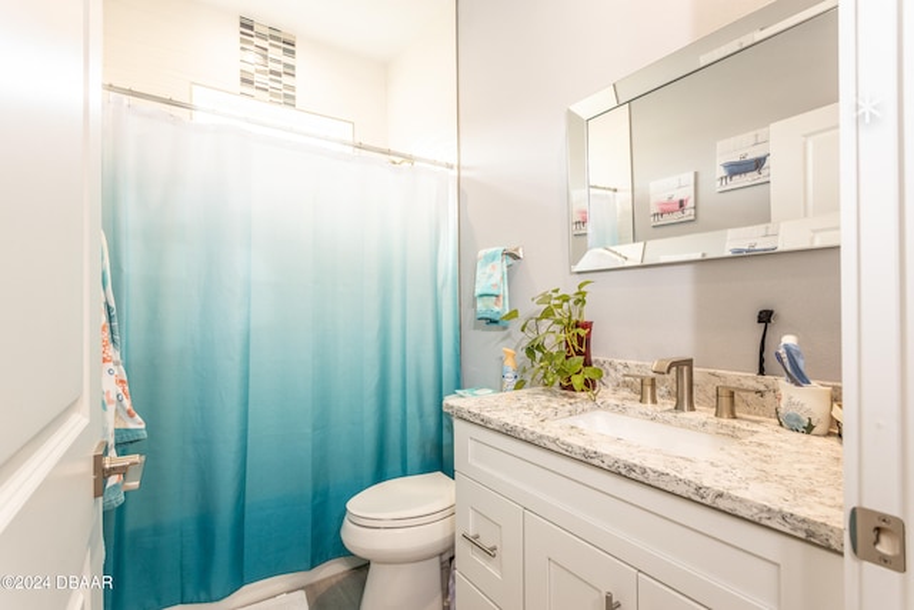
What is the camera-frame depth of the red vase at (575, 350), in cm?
132.7
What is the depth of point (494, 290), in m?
1.717
